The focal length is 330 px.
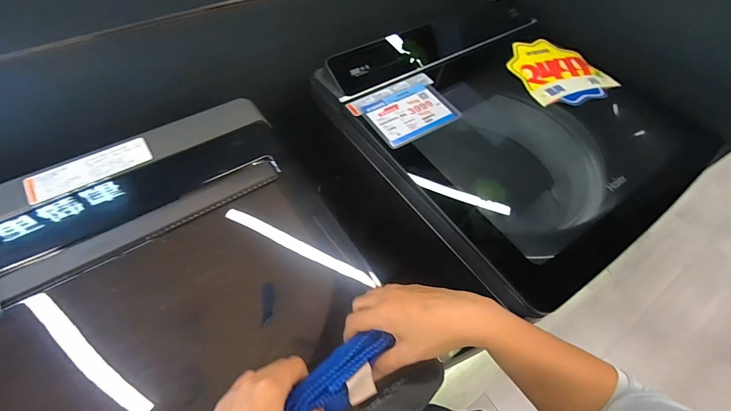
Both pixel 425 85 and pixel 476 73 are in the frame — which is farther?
pixel 476 73

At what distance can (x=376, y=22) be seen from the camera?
4.648 feet

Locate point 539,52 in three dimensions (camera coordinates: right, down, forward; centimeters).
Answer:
(37.5, -33.0, 71.1)

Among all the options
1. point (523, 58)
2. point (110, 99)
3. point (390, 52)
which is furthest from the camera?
point (390, 52)

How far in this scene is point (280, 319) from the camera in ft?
1.485

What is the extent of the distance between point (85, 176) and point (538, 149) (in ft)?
3.066

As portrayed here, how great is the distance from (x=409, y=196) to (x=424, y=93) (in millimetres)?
208

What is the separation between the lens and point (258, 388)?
0.285 meters

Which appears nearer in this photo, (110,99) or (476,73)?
(110,99)

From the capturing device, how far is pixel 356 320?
338 millimetres

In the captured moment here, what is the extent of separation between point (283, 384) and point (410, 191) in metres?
0.328

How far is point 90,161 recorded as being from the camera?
1.574 feet

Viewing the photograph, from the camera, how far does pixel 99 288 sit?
56.1cm

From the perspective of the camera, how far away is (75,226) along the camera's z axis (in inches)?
27.02

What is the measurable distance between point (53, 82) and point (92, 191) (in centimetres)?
34.4

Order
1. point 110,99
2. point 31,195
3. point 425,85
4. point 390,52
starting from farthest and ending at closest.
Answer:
point 390,52
point 110,99
point 425,85
point 31,195

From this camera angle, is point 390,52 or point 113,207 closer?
point 113,207

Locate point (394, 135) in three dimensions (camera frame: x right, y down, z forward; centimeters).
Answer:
(4.9, -11.7, 55.0)

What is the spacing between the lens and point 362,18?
1438 millimetres

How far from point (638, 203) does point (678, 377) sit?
1750mm

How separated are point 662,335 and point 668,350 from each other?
109 mm

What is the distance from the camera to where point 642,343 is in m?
1.623

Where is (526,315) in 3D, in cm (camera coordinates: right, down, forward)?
(21.3, 14.5, 43.5)
